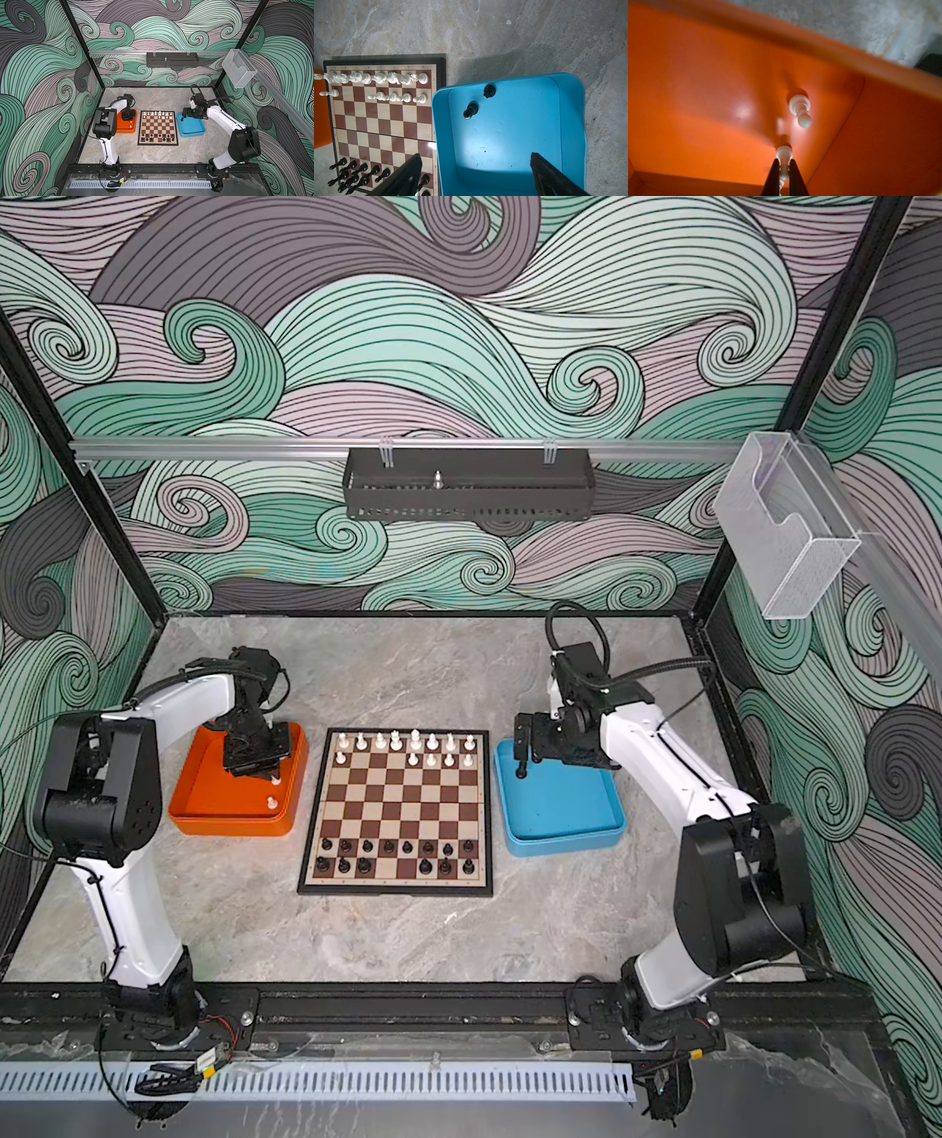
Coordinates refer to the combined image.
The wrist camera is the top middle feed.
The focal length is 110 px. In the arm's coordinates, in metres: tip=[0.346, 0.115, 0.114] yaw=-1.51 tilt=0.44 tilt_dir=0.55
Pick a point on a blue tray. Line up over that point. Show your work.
Blue tray: pixel (509, 127)
Spot straight below the gripper: (486, 121)
Gap right in the image ≈ 0.039 m
Gap up in the image ≈ -0.006 m
Image right, in the arm's axes = (cos(yaw), sin(yaw)) = (cos(-1.51), sin(-1.51)) = (0.061, -0.998)
Image up, in the arm's axes = (-sin(yaw), cos(yaw)) = (0.998, 0.061)
Move = gap right × image right + gap up × image up = 0.039 × (0.061, -0.998) + (-0.006) × (0.998, 0.061) = (-0.004, -0.039) m
New position = tip + move = (0.346, 0.115) + (-0.004, -0.039) = (0.342, 0.076) m
Length of the move = √((-0.004)² + (-0.039)²) = 0.039 m
Lined up to begin with (within 0.02 m)? 0.039 ≥ 0.02, so no
